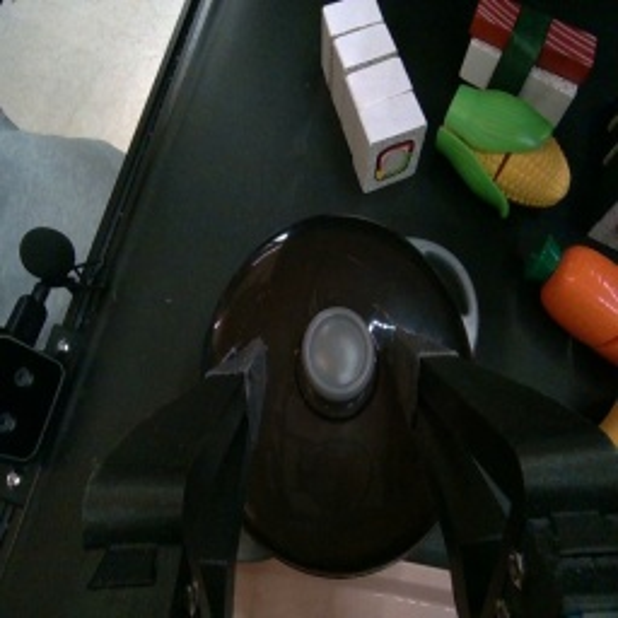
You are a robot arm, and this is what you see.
pixel of the grey knob:
column 336, row 358
pixel column 286, row 421 camera range (cm):
17.2
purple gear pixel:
not in the image
pot lid pixel:
column 336, row 377
pixel column 455, row 150 depth value (cm):
27.8
